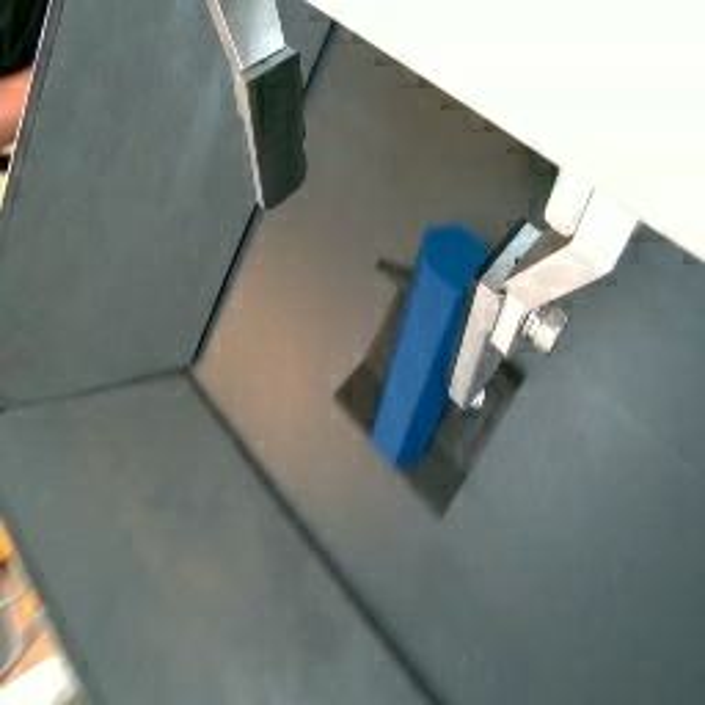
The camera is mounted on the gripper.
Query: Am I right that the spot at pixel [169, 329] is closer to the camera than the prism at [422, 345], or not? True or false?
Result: false
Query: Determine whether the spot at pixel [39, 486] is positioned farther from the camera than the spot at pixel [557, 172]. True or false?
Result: true
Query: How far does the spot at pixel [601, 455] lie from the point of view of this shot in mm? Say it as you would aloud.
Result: three hundred twenty-three millimetres
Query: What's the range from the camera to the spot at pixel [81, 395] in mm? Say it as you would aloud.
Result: four hundred ninety millimetres
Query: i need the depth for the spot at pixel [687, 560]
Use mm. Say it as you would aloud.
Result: three hundred two millimetres
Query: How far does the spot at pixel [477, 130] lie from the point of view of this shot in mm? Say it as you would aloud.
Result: three hundred fifty-six millimetres
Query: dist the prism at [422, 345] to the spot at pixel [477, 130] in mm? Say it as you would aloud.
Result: one hundred sixty-nine millimetres
